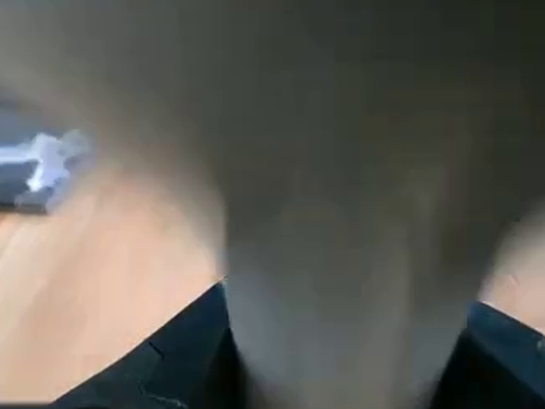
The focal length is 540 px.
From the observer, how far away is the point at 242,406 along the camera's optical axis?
85mm

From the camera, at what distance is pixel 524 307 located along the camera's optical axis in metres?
0.29

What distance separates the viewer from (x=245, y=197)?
6.6 centimetres

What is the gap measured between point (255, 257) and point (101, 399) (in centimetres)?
2.5

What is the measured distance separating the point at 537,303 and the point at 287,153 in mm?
285

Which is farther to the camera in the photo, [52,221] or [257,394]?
[52,221]

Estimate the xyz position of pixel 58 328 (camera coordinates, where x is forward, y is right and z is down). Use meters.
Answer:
(0.264, -0.104, 0.061)

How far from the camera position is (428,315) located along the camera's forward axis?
0.07m

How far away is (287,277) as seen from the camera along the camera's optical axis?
0.07 meters

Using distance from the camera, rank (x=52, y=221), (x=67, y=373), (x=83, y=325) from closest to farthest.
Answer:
1. (x=67, y=373)
2. (x=83, y=325)
3. (x=52, y=221)

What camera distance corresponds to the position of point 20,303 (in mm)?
278

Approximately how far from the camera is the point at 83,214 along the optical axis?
0.36 metres

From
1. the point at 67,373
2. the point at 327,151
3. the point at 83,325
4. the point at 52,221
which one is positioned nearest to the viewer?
the point at 327,151

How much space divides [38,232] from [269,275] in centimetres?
30.2

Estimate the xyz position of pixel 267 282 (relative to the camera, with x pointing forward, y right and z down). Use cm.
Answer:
(7.1, -0.1, 1.0)

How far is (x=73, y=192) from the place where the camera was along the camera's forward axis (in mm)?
380

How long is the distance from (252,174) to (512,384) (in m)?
0.04

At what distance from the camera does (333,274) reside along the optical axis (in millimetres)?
68

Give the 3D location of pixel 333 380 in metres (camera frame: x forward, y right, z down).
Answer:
(0.074, 0.009, 0.024)

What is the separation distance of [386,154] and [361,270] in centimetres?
1.6

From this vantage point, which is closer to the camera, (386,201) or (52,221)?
(386,201)

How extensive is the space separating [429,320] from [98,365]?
210mm

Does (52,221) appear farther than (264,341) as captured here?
Yes
